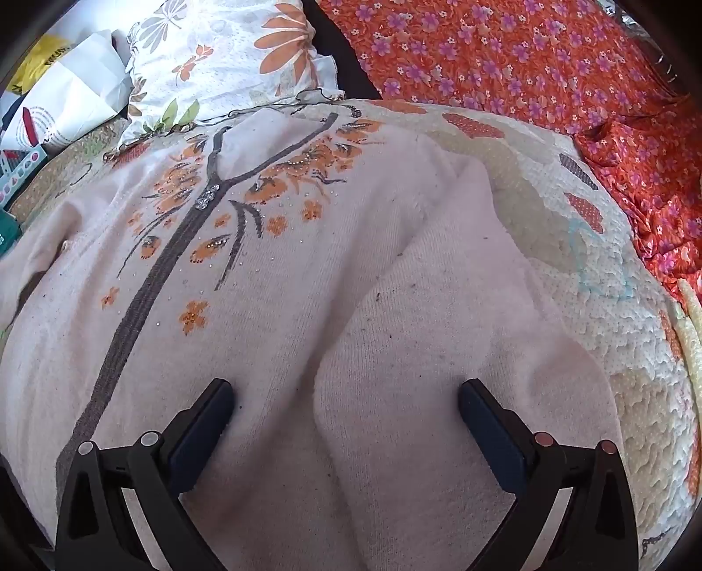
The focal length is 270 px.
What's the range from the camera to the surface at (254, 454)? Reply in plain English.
The surface at (254, 454) has a depth from the camera of 8.5 centimeters.

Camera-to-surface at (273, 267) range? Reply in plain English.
The distance from the camera to the surface at (273, 267) comes out to 13.4 centimeters.

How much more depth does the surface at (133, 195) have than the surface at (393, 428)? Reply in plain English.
With the surface at (393, 428) set to zero depth, the surface at (133, 195) sits at 13.8 centimeters.

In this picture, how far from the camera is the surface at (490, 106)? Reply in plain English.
In camera coordinates, the surface at (490, 106) has a depth of 34.3 centimeters.

